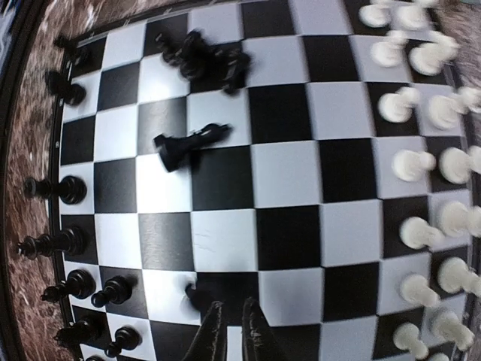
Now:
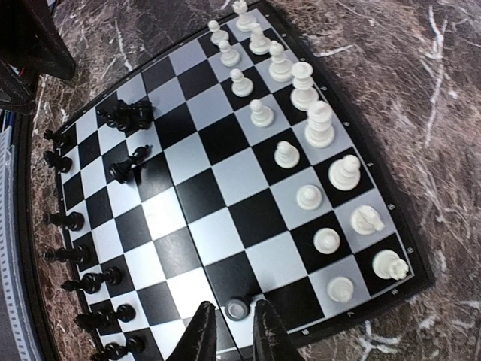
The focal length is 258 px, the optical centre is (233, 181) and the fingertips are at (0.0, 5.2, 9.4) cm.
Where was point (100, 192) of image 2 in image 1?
[122, 163]
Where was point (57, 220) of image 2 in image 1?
[45, 191]
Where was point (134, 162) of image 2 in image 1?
[198, 143]
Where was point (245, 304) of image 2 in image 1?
out of view
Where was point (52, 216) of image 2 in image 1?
[38, 184]
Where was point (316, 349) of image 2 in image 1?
out of view
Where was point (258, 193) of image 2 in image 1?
[365, 264]
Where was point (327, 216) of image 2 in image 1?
[416, 310]
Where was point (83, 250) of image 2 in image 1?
[76, 236]
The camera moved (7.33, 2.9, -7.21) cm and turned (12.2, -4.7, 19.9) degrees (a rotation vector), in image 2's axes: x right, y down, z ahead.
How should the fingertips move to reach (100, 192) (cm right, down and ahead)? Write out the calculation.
Same point in image 1: (122, 163)
Lens distortion: large, but it mostly cancels out here
With the camera's turn undone = (122, 163) rotated by (-12.2, 4.7, -19.9) degrees = (154, 252)
Disparity in y = 252 - 192 = 60 px
Pixels from centre = 252 - 181 = 71 px
Depth = (focal length * move down - pixels from centre * move ahead) / disparity = (258 * 2.9 - 71 * (-7.21)) / 60 = (748.2 - (-511.91)) / 60 = 1260.11 / 60 = 21.0 cm
Right of the camera ≈ -11.9 cm
Down from the camera ≈ 1.1 cm
From the fingertips = (right, down, depth) - fingertips = (-11.9, 1.1, 21.0) - (0.0, 5.2, 9.4) = (-11.9, -4.1, 11.6) cm
Between the fingers? no
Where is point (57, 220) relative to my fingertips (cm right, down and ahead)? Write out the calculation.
Same point in image 1: (45, 191)
Lens distortion: large, but it mostly cancels out here
With the camera's turn undone = (45, 191) rotated by (-12.2, 4.7, -19.9) degrees = (90, 305)
Disparity in y = 305 - 220 = 85 px
Pixels from centre = 305 - 181 = 124 px
Depth = (focal length * move down - pixels from centre * move ahead) / disparity = (258 * 2.9 - 124 * (-7.21)) / 85 = (748.2 - (-894.04)) / 85 = 1642.24 / 85 = 19.3 cm
Right of the camera ≈ -15.8 cm
Down from the camera ≈ 3.6 cm
From the fingertips = (right, down, depth) - fingertips = (-15.8, 3.6, 19.3) - (0.0, 5.2, 9.4) = (-15.8, -1.6, 9.9) cm
Between the fingers? no
